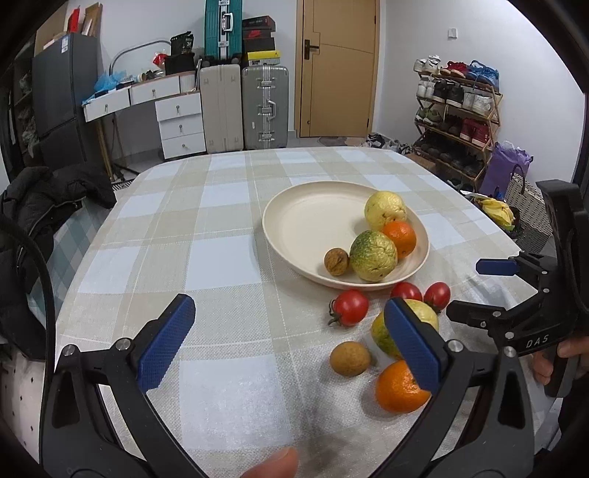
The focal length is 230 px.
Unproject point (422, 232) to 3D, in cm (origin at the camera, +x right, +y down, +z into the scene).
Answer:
(18.8, 0.3, 28.2)

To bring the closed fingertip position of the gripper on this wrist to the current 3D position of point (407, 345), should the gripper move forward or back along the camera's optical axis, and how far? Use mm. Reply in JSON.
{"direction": "back", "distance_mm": 52}

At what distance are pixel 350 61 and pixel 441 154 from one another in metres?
1.64

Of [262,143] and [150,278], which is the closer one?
[150,278]

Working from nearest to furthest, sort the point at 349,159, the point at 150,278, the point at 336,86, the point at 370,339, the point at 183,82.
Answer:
the point at 370,339 → the point at 150,278 → the point at 349,159 → the point at 183,82 → the point at 336,86

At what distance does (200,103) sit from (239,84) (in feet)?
1.26

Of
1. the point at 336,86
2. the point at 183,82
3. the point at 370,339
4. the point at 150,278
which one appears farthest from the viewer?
the point at 336,86

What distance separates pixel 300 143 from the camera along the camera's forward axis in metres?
2.50

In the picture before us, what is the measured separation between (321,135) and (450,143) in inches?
63.73

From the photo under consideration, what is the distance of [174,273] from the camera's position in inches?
10.20

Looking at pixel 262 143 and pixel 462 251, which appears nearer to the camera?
pixel 462 251

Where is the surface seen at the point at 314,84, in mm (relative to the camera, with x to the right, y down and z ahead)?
(303, -1745, 2286)

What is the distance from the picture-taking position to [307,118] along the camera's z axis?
254.4 cm

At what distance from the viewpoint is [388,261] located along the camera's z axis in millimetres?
222

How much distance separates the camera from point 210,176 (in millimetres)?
484

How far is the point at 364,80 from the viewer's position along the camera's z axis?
92.22 inches

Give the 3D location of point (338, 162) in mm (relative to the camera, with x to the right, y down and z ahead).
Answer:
(129, -181, 568)

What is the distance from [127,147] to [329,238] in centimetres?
280.9

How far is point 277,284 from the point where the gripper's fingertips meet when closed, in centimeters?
12.8

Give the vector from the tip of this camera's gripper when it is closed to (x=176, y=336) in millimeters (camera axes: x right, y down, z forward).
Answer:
(-50, 12, -47)

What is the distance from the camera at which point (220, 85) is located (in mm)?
1605

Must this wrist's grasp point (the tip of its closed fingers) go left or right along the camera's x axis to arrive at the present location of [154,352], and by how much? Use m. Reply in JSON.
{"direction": "left", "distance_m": 0.050}

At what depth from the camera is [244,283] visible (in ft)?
0.84

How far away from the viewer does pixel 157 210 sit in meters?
0.37

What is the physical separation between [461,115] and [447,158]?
1.481 feet

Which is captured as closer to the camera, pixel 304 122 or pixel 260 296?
pixel 260 296

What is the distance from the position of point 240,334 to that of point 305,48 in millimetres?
2828
